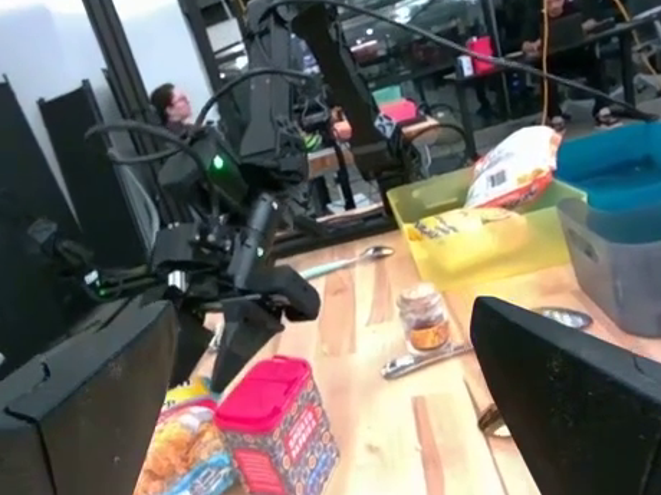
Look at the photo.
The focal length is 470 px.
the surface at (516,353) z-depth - 93 millimetres
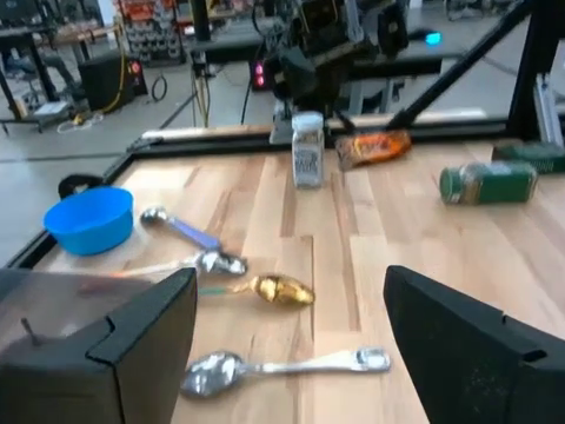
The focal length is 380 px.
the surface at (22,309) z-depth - 354 millimetres
